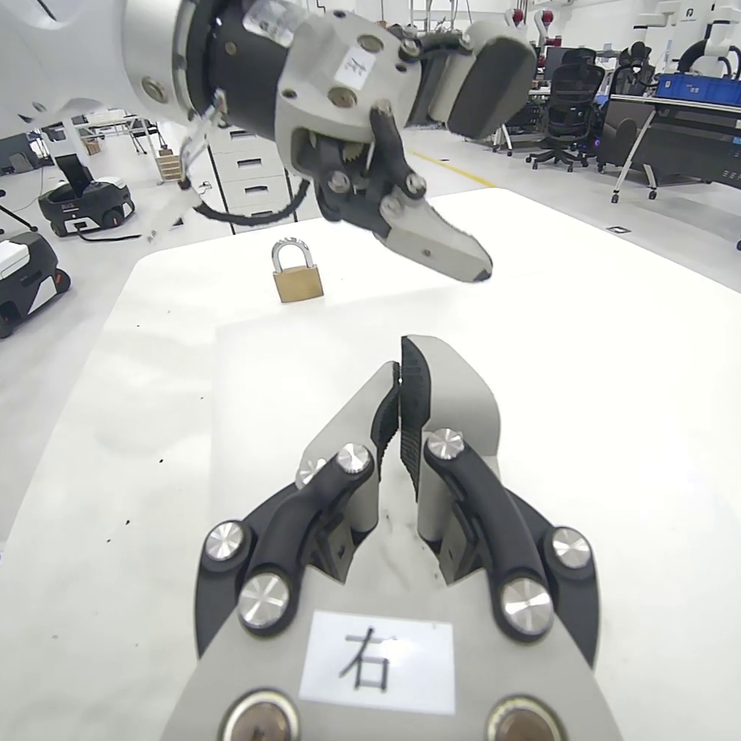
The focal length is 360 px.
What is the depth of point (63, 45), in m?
0.133
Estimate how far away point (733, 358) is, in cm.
24.8
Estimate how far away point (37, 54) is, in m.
0.134
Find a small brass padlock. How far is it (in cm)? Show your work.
Position in the image: (299, 283)
Edge pixels: (273, 274), (314, 264)
Apparent span = √((314 − 273)² + (274 − 264)²) = 42 px
Actual span ≈ 4.1 cm
Distance from the camera = focal length × actual span ÷ apparent span = 360 × 4.1 ÷ 42 = 35.1 cm
